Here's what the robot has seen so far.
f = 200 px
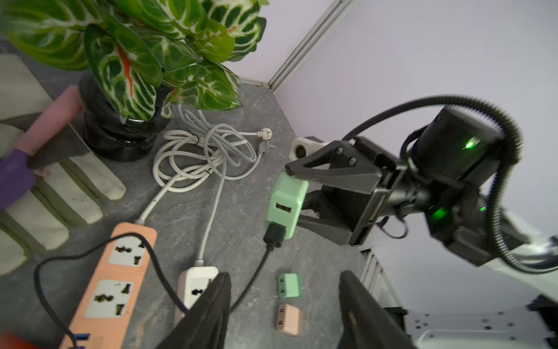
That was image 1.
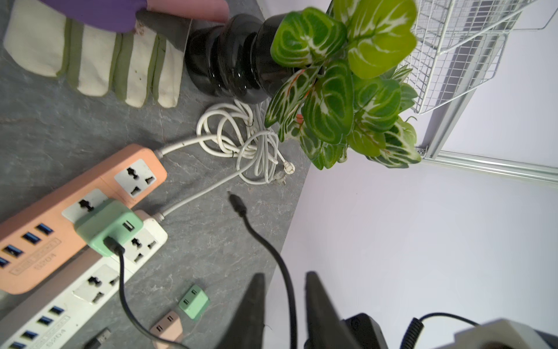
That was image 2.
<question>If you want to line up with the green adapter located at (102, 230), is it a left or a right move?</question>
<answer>left</answer>
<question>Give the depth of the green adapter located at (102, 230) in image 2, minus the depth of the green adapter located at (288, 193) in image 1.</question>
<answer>39 mm</answer>
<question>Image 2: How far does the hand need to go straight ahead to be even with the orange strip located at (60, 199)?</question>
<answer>91 mm</answer>
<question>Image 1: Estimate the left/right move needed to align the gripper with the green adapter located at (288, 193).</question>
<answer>right: 5 mm</answer>
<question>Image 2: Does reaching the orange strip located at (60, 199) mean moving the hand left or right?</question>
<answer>left</answer>
